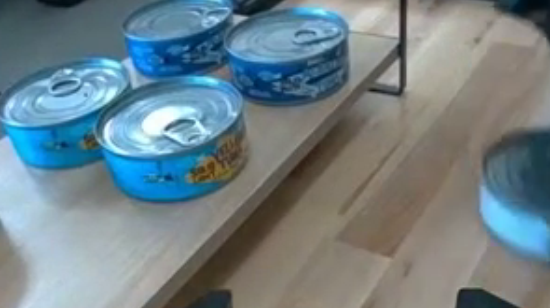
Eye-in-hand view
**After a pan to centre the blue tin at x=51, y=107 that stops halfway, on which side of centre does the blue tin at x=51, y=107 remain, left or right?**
left

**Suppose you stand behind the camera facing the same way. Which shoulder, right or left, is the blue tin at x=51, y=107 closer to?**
left

